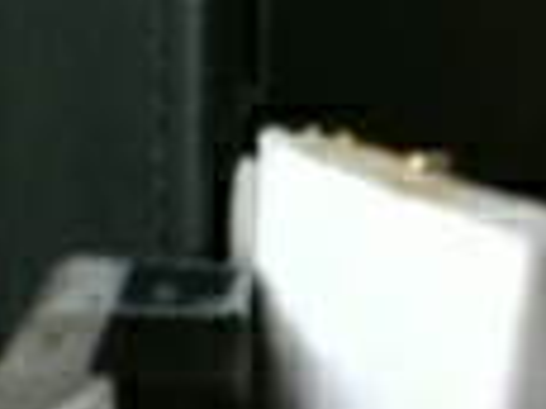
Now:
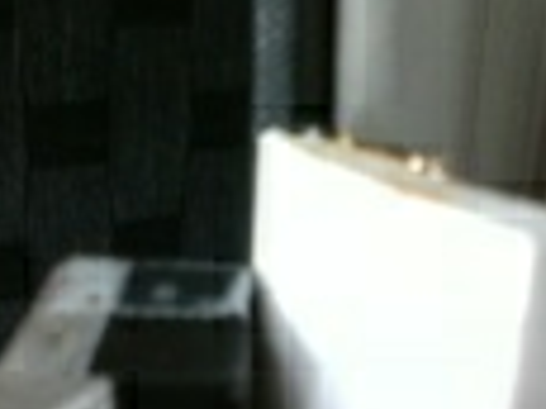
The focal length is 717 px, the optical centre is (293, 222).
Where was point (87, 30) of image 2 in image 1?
out of view
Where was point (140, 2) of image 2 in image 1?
out of view
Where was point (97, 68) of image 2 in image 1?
out of view
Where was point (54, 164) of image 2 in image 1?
out of view
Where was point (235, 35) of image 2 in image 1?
out of view
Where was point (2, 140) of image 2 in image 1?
out of view
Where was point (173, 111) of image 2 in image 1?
out of view
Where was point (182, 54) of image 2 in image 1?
out of view
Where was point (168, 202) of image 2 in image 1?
out of view
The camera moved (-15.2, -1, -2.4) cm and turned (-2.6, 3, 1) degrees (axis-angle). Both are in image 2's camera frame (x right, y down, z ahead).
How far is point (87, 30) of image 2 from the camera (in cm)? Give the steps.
In image 1: out of view, so can't triangulate
Depth ~ 29.1 cm
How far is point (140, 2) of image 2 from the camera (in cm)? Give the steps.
In image 1: out of view, so can't triangulate
Depth ~ 29.6 cm
